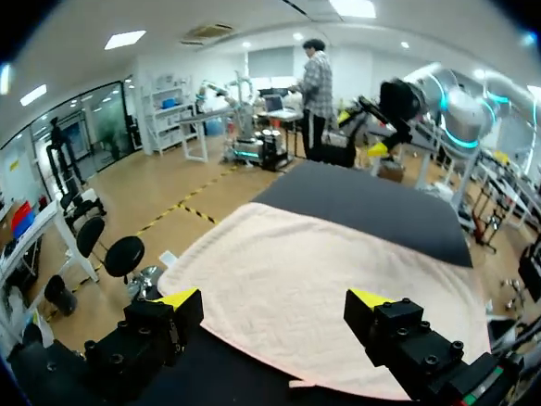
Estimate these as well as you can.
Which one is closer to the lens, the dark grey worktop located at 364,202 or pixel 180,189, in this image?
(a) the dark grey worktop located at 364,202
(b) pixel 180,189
a
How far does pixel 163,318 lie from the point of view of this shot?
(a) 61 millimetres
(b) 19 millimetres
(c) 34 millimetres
a
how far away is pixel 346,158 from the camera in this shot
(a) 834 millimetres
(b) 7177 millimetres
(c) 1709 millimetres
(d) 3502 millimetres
c
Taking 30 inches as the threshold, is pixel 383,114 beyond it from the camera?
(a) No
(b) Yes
a
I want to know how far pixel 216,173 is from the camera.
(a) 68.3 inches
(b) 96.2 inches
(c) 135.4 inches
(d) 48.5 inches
b
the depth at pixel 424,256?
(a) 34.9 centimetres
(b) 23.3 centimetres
a
